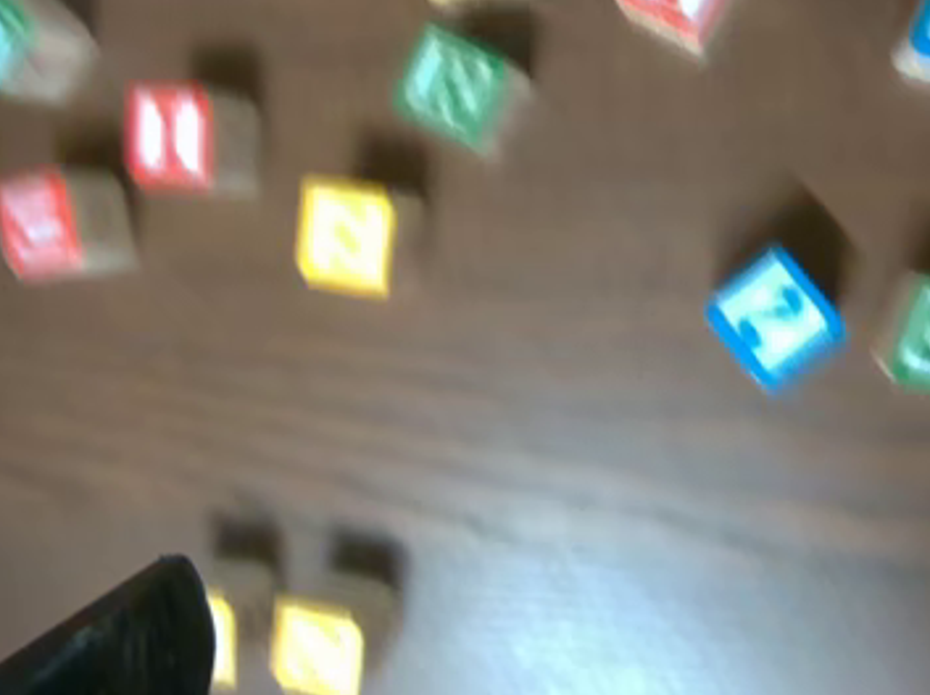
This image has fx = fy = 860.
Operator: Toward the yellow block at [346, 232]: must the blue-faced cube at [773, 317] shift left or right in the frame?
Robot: Left.
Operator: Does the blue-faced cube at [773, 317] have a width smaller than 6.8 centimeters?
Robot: Yes.
